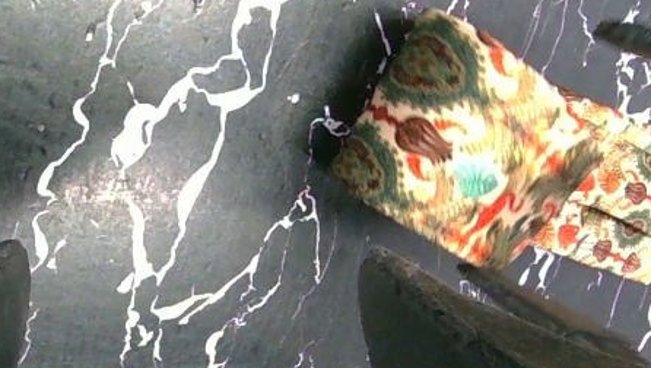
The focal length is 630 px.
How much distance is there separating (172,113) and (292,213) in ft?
0.20

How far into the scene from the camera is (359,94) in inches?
9.14

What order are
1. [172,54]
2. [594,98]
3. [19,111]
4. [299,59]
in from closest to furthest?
[19,111], [172,54], [299,59], [594,98]

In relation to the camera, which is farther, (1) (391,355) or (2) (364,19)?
(2) (364,19)

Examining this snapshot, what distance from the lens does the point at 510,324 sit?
4.06 inches

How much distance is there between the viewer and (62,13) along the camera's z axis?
0.526 feet

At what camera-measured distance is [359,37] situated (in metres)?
0.22

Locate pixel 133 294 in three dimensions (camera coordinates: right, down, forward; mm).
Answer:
(-63, 36, 200)

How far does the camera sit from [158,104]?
186 mm

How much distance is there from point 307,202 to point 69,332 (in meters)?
0.10

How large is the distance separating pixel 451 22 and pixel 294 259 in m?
0.10

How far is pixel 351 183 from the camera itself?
215 millimetres

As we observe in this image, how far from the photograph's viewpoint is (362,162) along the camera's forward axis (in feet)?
0.70

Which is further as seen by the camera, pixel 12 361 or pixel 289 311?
pixel 289 311

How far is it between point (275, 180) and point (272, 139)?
0.049 feet

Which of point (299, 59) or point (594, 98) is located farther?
point (594, 98)

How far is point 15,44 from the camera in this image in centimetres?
15.5

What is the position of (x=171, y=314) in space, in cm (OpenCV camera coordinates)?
(-5.3, 4.5, 21.2)

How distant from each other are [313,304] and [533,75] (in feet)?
0.37

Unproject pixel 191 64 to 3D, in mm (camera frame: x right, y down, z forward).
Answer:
(-41, -36, 189)

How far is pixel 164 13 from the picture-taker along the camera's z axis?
0.585 ft

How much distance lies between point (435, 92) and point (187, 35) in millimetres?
78

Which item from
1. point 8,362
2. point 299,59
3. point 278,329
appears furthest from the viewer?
point 278,329
